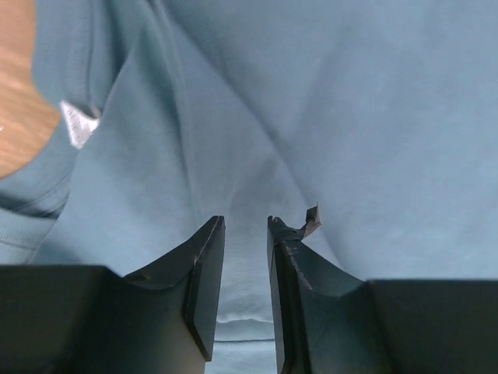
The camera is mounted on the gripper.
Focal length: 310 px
Which horizontal way, in image terms, does the white label at (82, 125) need to be moved to align with the gripper? right
Is the offset between the t-shirt at (247, 111) and the gripper's pointing line at most 0.02 metres? (Y/N) N
Picture the gripper moving 0.01 metres forward the way it points: would its fingertips end up past the white label at (82, 125)? (Y/N) N
